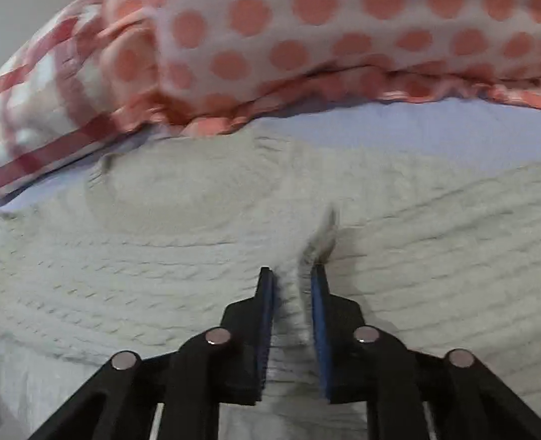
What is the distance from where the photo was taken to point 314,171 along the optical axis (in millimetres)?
195

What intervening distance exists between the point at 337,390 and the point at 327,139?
17.3 centimetres

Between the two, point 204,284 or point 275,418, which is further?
point 204,284

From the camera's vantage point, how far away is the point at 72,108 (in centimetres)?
23.1

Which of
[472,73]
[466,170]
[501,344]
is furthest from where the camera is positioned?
[472,73]

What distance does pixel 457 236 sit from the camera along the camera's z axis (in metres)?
0.14

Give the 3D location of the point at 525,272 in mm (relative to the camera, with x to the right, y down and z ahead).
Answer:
(124, 29, 113)

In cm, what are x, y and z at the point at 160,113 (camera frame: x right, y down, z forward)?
(-9.7, -9.1, 24.6)

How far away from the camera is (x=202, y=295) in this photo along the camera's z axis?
17.6cm

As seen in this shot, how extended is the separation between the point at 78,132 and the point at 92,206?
0.250ft

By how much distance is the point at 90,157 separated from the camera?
0.30 m

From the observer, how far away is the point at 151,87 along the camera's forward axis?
239 mm

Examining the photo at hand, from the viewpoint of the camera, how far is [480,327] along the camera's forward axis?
0.11 meters

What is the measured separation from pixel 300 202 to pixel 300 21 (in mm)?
117

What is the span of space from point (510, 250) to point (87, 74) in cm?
32.9

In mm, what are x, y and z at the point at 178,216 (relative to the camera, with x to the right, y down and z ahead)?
(-66, -2, 214)

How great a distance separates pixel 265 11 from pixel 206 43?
0.05 meters

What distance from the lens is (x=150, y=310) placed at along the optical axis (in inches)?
7.16

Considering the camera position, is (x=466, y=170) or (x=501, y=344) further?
(x=466, y=170)

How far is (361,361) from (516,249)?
4.37 inches

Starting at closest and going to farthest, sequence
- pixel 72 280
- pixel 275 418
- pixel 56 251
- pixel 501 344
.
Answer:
pixel 501 344
pixel 275 418
pixel 72 280
pixel 56 251

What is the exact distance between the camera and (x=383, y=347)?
2.94 inches
